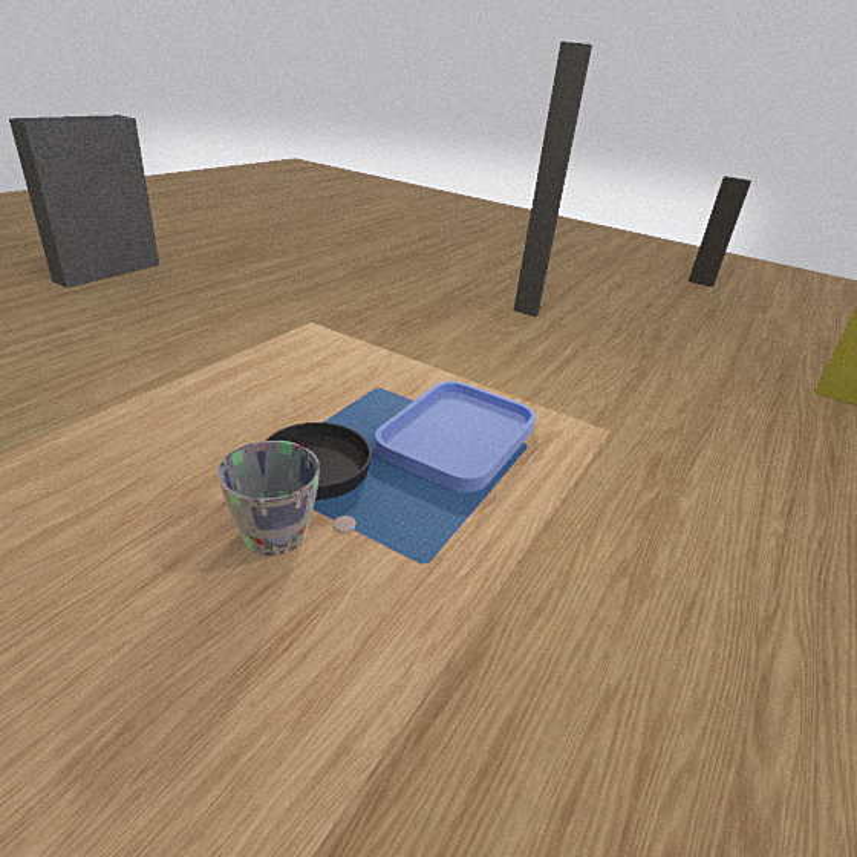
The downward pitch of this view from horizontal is 33 deg.
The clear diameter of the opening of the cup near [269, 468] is 0.09 m.
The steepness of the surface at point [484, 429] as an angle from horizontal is 0 deg.
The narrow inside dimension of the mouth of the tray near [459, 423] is 0.15 m.
